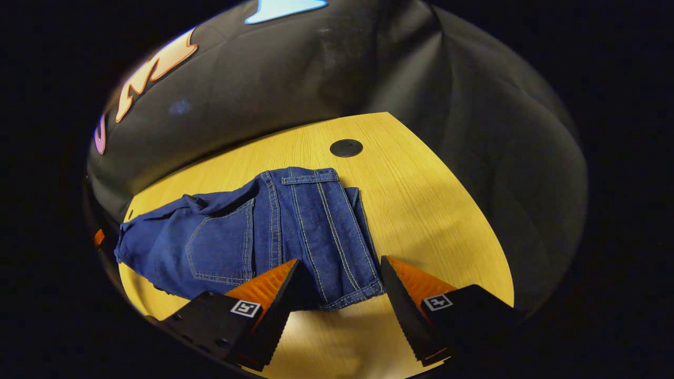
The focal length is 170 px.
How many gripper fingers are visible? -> There are two gripper fingers visible.
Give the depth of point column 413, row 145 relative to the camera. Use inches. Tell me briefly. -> Approximately 10 inches.
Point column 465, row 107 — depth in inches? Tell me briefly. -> It's roughly 13 inches from the lens.
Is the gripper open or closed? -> The gripper is open.
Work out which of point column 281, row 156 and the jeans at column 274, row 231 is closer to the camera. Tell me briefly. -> The jeans at column 274, row 231 is in front.
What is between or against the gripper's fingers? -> The fingers are at the folded blue denim, but it isn't clear whether they are touching it.
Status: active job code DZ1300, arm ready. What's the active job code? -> DZ1300
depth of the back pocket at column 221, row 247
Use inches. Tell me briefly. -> It's roughly 6 inches from the lens.
